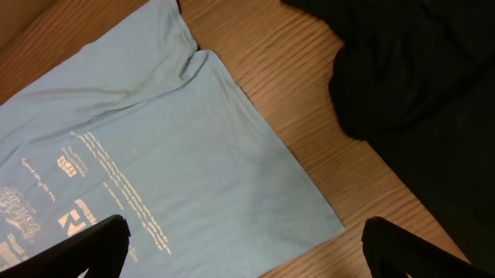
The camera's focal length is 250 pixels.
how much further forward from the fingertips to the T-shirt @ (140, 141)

294 millimeters.

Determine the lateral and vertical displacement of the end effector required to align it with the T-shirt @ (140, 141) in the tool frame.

Move 172 millimeters to the left and 103 millimeters down.

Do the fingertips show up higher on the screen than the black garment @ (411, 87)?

No.

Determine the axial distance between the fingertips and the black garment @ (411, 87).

It's 237 millimeters.

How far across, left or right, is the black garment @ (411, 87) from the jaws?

About 205 millimeters to the right.

